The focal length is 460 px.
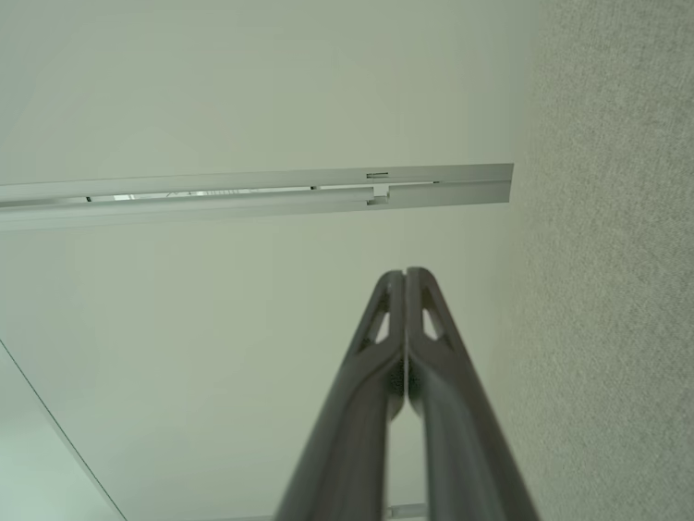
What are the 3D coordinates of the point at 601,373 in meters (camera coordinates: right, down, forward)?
(0.136, 0.060, 0.235)

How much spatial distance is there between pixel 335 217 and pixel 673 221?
0.623 meters

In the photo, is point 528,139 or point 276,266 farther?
point 276,266

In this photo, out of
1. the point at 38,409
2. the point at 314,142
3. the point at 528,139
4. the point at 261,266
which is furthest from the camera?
the point at 38,409

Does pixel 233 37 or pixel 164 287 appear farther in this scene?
pixel 164 287

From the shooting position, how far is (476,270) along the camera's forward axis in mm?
834

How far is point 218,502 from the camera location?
1237 millimetres

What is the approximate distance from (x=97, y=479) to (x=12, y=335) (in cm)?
47.7

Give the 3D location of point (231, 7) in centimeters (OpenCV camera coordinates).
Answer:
(-15.1, -33.1, 60.4)

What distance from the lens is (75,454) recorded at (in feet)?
3.667

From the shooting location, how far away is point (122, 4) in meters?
0.607

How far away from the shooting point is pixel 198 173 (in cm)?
73.8

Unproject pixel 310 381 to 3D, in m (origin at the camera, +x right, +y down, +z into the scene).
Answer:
(-0.073, 0.255, 0.991)

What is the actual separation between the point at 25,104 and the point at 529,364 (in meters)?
0.754

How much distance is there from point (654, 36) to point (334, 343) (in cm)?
80.9

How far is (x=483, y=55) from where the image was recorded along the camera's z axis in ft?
2.051

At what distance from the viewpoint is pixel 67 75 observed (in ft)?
2.163

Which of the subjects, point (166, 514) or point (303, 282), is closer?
point (303, 282)

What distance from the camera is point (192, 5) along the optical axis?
60.4 cm

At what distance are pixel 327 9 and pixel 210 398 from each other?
79.3cm

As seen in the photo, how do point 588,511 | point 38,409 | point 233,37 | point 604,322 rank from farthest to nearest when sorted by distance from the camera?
point 38,409 → point 233,37 → point 588,511 → point 604,322

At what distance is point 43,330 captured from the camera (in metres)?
0.908

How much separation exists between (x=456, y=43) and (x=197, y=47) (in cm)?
35.6
